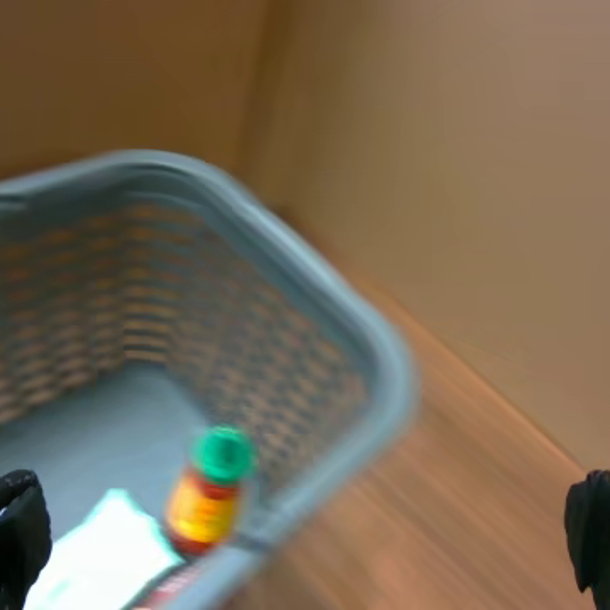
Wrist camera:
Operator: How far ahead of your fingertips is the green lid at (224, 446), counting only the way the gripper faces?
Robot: 24.9 cm ahead.
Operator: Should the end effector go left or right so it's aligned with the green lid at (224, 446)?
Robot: Looks like left.
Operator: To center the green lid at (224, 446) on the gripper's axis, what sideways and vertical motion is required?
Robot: It's 6.7 cm to the left and 20.1 cm down in the gripper's frame.
